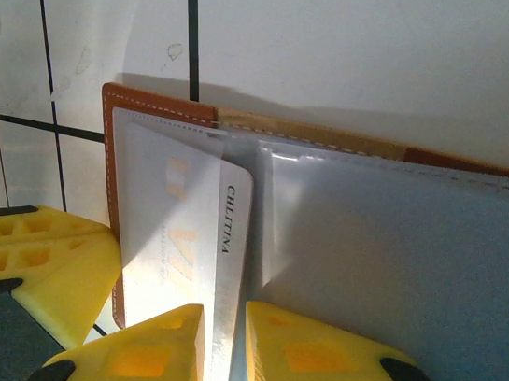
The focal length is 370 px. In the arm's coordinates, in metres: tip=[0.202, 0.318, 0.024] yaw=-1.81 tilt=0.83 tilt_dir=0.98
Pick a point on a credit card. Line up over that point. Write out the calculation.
Credit card: pixel (184, 229)
Spot straight below the gripper: (242, 312)
Error right in the image: about -0.021 m
Error up in the image: about 0.019 m
Image right, in the arm's axes = (cos(yaw), sin(yaw)) = (cos(-1.81), sin(-1.81)) = (-0.237, -0.972)
Image up, in the arm's axes = (-sin(yaw), cos(yaw)) = (0.972, -0.237)
Move = error right * image right + error up * image up = -0.021 * (-0.237, -0.972) + 0.019 * (0.972, -0.237) = (0.023, 0.016) m
New position = tip + move = (0.202, 0.318) + (0.023, 0.016) = (0.225, 0.334) m
Length of the move = sqrt(0.023^2 + 0.016^2) = 0.028 m
Lined up before moving (within 0.02 m)? 0.028 >= 0.02, so no
